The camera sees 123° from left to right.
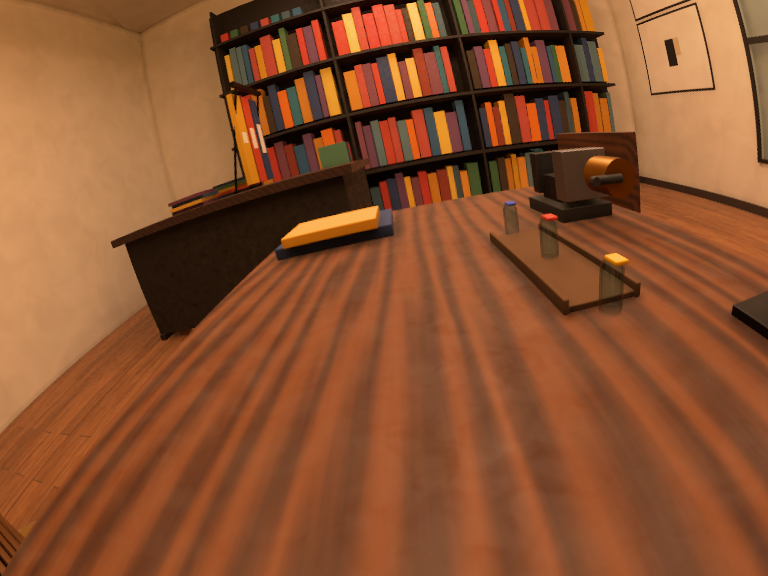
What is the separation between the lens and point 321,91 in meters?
3.75

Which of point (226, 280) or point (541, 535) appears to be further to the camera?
point (226, 280)

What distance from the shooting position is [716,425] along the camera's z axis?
5.91 inches

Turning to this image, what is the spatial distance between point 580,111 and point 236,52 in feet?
14.67

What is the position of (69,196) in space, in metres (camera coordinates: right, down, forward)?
(-3.301, -0.961, 2.639)

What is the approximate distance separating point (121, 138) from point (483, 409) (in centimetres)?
517.5

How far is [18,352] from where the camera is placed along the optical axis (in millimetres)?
1846

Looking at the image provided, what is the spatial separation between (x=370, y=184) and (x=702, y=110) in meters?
4.37

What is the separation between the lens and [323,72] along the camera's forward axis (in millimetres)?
3699

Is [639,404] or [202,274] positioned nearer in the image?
[639,404]

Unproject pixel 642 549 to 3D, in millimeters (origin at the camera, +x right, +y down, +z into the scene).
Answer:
(127, 128, 109)

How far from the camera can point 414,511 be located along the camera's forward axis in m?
0.18

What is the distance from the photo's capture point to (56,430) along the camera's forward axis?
4.864 feet

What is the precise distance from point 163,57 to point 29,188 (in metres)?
3.03

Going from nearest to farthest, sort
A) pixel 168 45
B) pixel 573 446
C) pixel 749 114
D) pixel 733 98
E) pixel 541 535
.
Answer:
pixel 541 535, pixel 573 446, pixel 749 114, pixel 733 98, pixel 168 45

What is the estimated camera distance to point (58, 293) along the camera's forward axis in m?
2.43

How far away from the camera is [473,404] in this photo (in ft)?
0.82

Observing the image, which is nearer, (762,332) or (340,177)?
(762,332)

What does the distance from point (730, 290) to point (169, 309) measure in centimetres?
301.2

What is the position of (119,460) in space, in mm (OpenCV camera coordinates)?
(-249, 162, 244)

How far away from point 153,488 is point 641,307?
479 mm

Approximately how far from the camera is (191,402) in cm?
32.4

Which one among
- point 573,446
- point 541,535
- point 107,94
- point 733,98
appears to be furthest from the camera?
point 107,94
